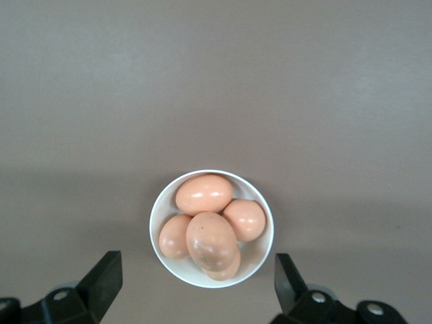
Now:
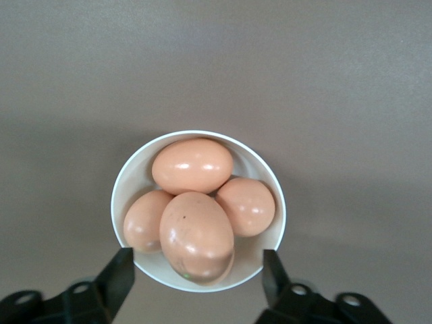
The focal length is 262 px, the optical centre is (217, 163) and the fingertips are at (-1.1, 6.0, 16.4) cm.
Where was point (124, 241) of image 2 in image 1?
[160, 253]
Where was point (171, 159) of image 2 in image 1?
[188, 191]
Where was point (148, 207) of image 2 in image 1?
[175, 227]
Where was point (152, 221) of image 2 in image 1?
[179, 235]
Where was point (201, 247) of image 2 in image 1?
[216, 248]
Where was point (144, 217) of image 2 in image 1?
[173, 233]
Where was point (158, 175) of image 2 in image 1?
[181, 203]
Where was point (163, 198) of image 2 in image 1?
[185, 219]
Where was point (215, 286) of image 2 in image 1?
[228, 280]
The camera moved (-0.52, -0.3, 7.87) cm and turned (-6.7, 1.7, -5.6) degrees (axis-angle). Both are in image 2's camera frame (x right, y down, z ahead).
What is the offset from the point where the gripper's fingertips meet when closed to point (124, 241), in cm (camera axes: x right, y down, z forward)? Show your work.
Match in image 1: (160, 253)
Lens distortion: small
With the camera's turn undone = (160, 253) rotated by (6.7, -1.7, 5.6) degrees = (147, 214)
Shift in y = 214 − 241 = -27 px
Pixels from centre = 214 − 163 = 51 px
Depth = (focal length × move down − pixels from centre × move ahead) / shift = (262 × (-0.3) − 51 × 7.87) / (-27) = (-78.6 − 401.37) / (-27) = -479.97 / (-27) = 17.8 cm
Right of the camera = (x − centre x) × depth / focal length = (124 − 217) × 17.8 / 262 = -6.3 cm
Down from the camera = (y − centre y) × depth / focal length = (241 − 163) × 17.8 / 262 = 5.3 cm
Offset = (right, down, depth) − fingertips = (-6.3, 5.3, 17.8) − (-1.1, 6.0, 16.4) = (-5.2, -0.7, 1.4) cm
Between the fingers? no
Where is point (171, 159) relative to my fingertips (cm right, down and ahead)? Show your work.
Match in image 1: (188, 191)
Lens distortion: small
With the camera's turn undone = (188, 191) rotated by (6.7, -1.7, 5.6) degrees = (179, 157)
Shift in x = 179 − 171 = 8 px, too small to triangulate
Depth ≈ 17.6 cm
Right of the camera = (x − centre x) × depth / focal length = (171 − 217) × 17.6 / 262 = -3.1 cm
Down from the camera = (y − centre y) × depth / focal length = (159 − 163) × 17.6 / 262 = -0.3 cm
Offset = (right, down, depth) − fingertips = (-3.1, -0.3, 17.6) − (-1.1, 6.0, 16.4) = (-2.0, -6.3, 1.2) cm
Between the fingers? no
